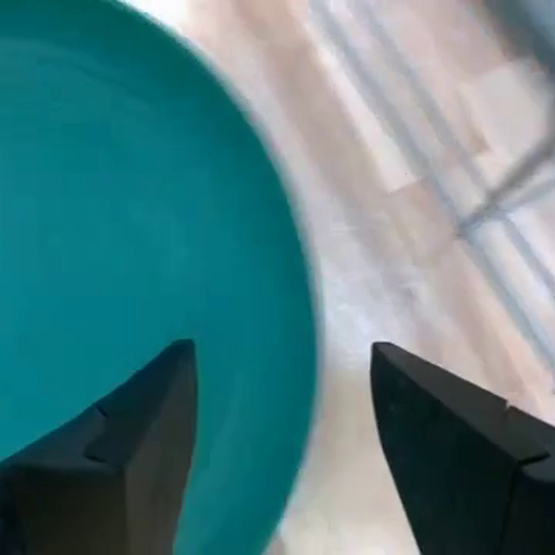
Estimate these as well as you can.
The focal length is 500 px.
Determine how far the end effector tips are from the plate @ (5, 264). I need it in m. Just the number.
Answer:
0.140
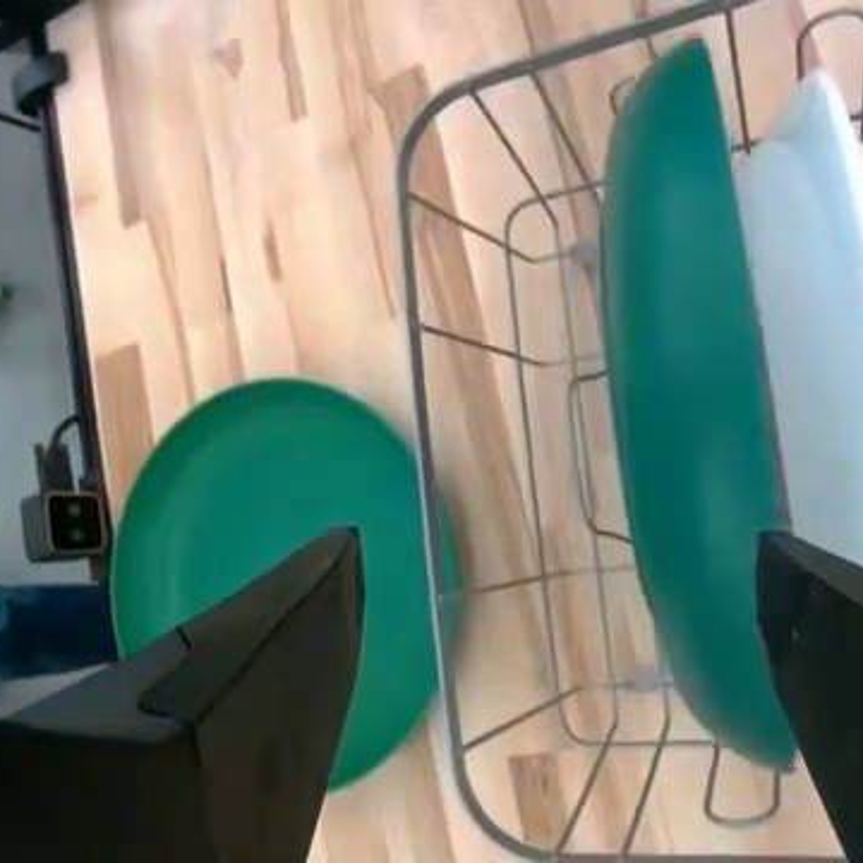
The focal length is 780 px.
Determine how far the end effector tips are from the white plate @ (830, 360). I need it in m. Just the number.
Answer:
0.100
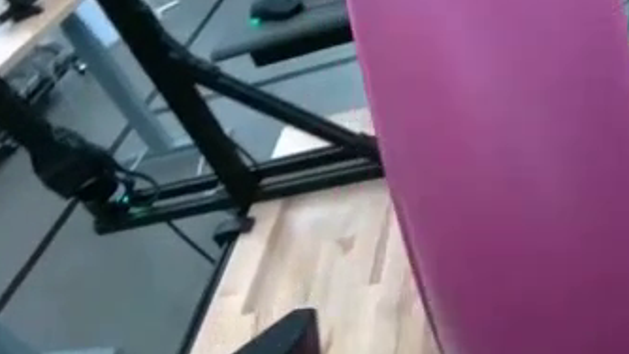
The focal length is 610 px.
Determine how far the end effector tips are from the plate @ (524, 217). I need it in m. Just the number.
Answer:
0.052
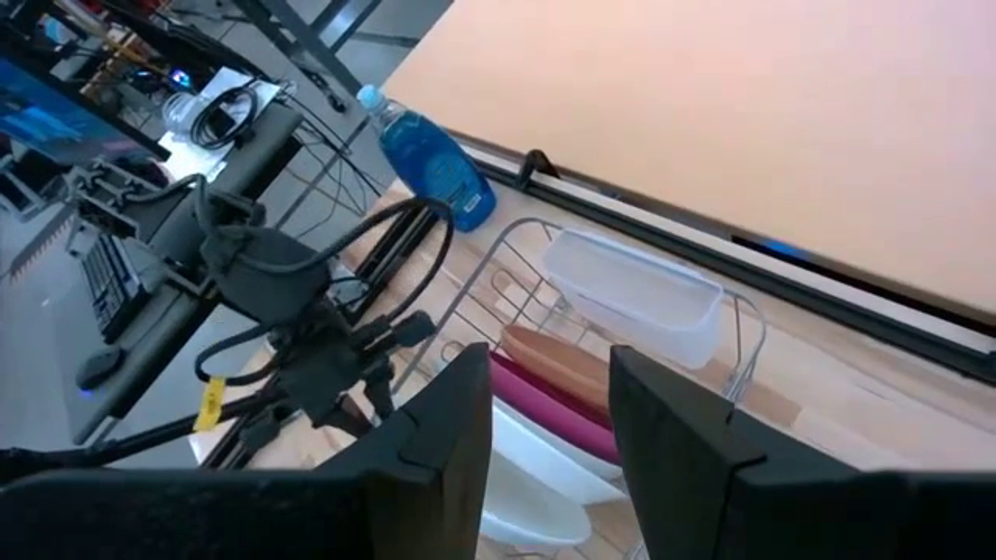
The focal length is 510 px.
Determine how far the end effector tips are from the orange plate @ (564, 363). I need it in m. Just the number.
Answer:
0.394
